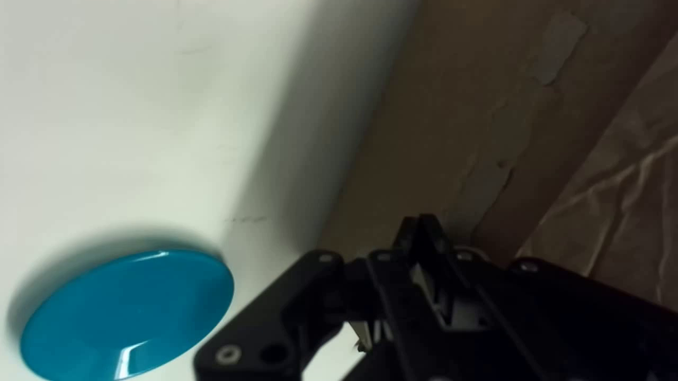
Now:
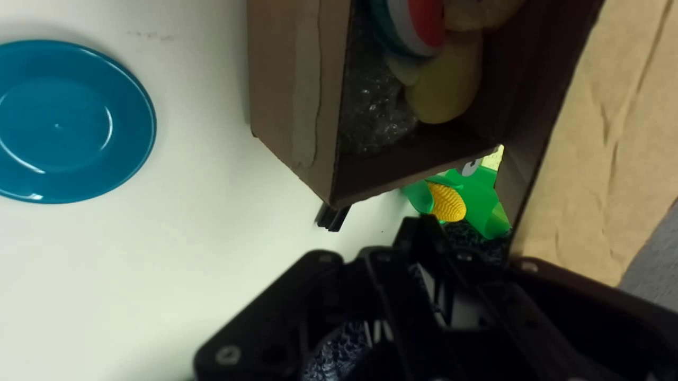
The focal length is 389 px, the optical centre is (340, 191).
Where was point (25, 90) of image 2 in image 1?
[118, 288]
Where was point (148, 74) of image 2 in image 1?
[234, 251]
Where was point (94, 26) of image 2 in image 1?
[195, 220]
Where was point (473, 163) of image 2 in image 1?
hidden
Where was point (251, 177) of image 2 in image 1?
hidden
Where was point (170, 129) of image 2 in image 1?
[242, 292]
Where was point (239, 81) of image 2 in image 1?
[316, 243]
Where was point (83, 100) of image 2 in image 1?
[170, 286]
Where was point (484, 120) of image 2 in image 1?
hidden
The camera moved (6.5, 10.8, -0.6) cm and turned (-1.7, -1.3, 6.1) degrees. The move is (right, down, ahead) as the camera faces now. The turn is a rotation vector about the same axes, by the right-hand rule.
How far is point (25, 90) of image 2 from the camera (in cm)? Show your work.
Match in image 1: (118, 288)
Lens distortion: small
Corrected for the turn = (118, 288) rotated by (1.7, 1.3, -6.1) degrees = (142, 297)
Disparity in y = 297 - 90 = 207 px
Pixels from centre = 297 - 191 = 106 px
Depth = (focal length * move down - pixels from centre * move ahead) / disparity = (389 * 10.8 - 106 * (-0.6)) / 207 = (4201.2 - (-63.6)) / 207 = 4264.8 / 207 = 20.6 cm
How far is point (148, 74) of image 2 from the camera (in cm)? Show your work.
Match in image 1: (234, 251)
Lens distortion: small
Corrected for the turn = (234, 251) rotated by (1.7, 1.3, -6.1) degrees = (250, 249)
Disparity in y = 249 - 74 = 175 px
Pixels from centre = 249 - 191 = 58 px
Depth = (focal length * move down - pixels from centre * move ahead) / disparity = (389 * 10.8 - 58 * (-0.6)) / 175 = (4201.2 - (-34.8)) / 175 = 4236 / 175 = 24.2 cm
